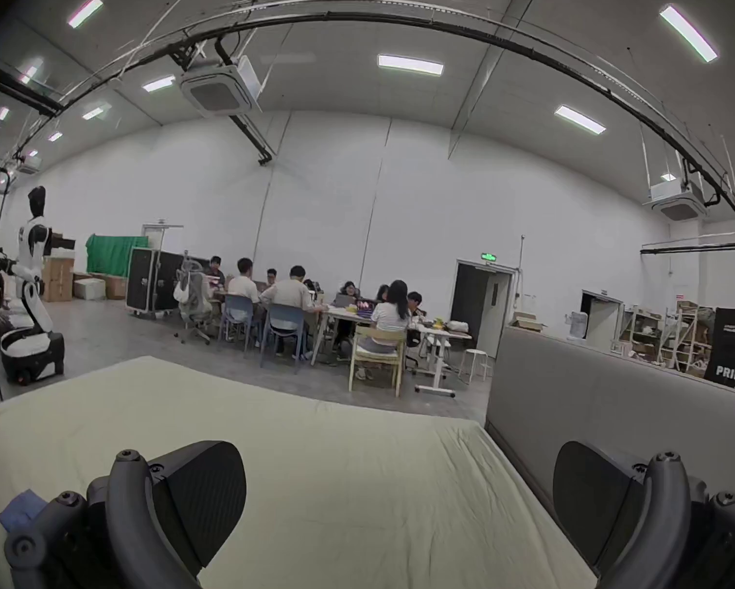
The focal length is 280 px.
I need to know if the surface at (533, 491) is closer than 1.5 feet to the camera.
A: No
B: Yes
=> A
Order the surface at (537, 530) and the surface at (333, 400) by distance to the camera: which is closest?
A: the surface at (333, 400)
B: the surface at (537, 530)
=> B
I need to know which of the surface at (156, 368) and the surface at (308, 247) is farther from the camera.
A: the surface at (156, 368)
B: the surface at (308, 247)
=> B
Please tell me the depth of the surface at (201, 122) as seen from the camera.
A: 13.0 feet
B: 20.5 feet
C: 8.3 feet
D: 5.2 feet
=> B
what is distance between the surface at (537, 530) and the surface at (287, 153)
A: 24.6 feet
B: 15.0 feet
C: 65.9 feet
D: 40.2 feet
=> A
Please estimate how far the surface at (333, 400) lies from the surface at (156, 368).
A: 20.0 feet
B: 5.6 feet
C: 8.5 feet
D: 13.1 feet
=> B
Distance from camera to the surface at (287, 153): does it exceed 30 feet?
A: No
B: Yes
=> A
